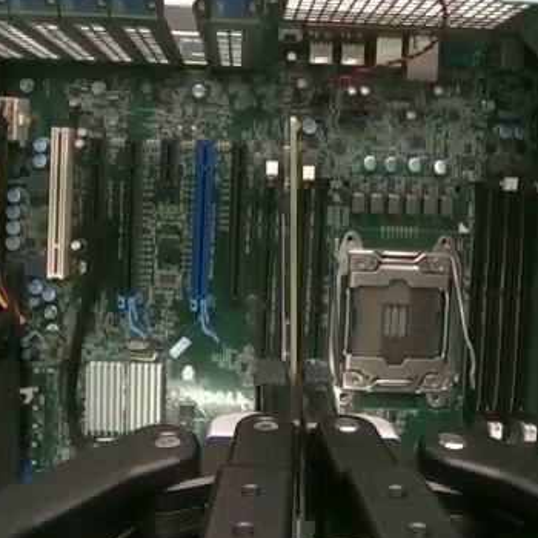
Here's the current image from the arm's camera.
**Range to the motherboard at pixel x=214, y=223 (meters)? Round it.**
I'd say 0.36 meters.

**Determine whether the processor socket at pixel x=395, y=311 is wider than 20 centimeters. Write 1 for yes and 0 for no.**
0

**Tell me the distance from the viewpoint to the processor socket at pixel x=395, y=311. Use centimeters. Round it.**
Close to 36 centimeters.

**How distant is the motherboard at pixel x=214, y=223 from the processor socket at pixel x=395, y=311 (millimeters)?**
That's roughly 119 millimeters.

